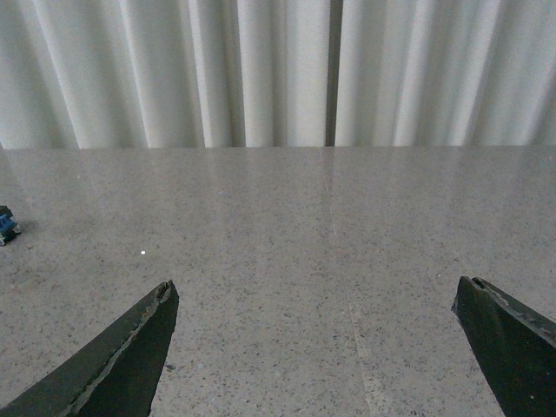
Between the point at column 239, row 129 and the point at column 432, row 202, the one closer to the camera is the point at column 432, row 202.
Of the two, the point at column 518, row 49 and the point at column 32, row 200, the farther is the point at column 518, row 49.
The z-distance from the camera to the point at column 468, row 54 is 625 mm.
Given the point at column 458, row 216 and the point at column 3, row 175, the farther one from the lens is the point at column 3, row 175.
